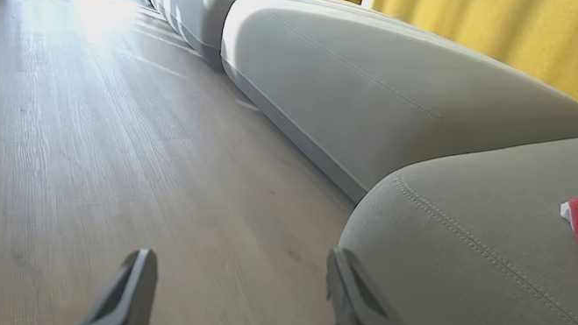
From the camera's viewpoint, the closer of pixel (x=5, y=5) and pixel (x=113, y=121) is pixel (x=113, y=121).
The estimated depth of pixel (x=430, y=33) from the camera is 1.4 m.
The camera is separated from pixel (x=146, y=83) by 1.6 m.
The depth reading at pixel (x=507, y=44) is 1.3 m.
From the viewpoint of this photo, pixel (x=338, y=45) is 1.2 m away.
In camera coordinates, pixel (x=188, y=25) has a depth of 1.9 m.
